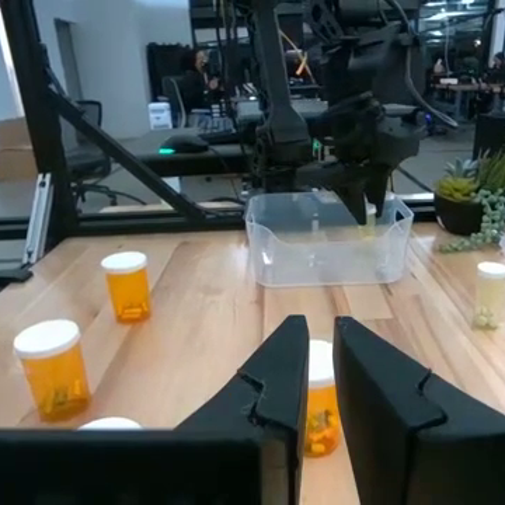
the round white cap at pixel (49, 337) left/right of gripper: left
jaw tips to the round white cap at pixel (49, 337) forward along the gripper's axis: 0.196 m
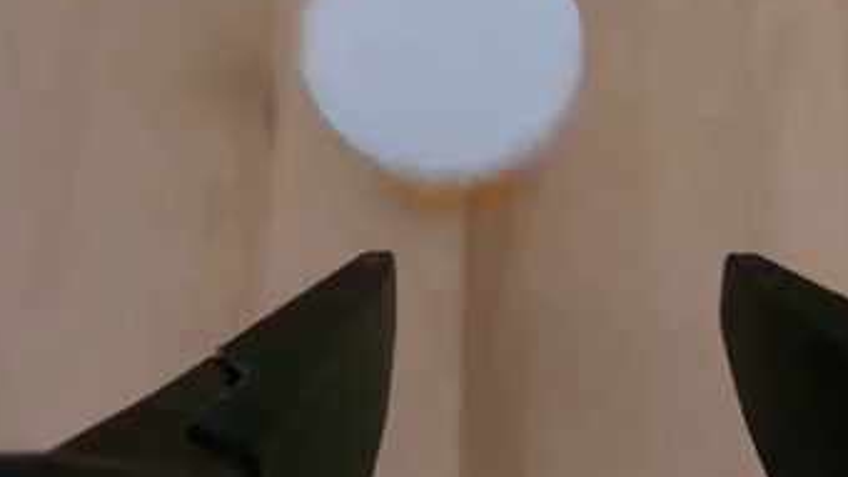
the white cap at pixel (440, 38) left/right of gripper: left
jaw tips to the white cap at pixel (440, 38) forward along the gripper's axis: 0.021 m
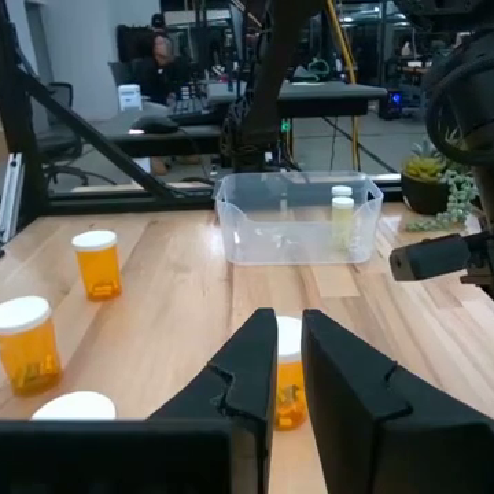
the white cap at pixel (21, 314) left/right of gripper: left
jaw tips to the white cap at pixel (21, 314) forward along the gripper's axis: 0.195 m
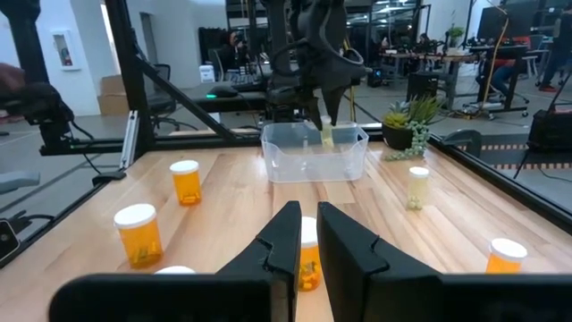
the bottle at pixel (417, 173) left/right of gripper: right
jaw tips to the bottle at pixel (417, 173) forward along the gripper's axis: 0.297 m
